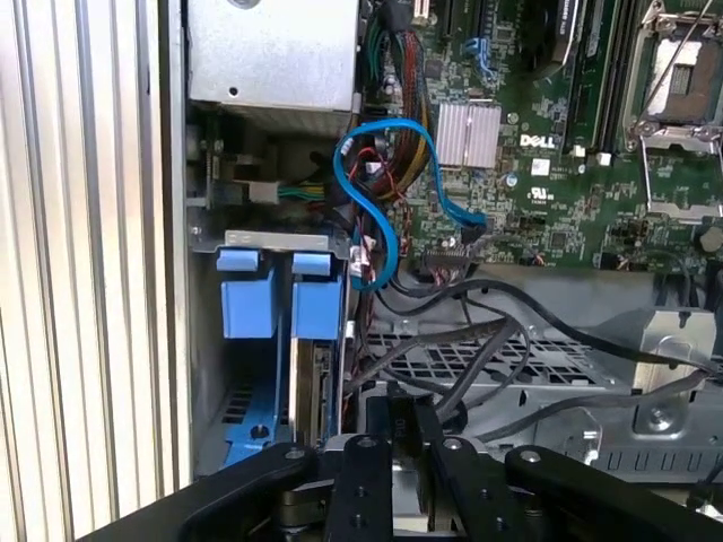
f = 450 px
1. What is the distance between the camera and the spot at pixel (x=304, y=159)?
It's roughly 31.7 cm from the lens.
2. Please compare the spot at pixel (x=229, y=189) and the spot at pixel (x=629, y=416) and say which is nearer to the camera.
It's the spot at pixel (x=229, y=189).
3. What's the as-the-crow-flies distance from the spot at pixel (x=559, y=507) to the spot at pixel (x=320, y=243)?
~13.4 cm
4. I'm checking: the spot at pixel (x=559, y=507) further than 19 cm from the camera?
No
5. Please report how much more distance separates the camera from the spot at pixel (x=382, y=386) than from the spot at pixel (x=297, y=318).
Approximately 7.4 cm.
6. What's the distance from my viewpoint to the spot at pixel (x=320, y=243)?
The depth is 19.2 cm.
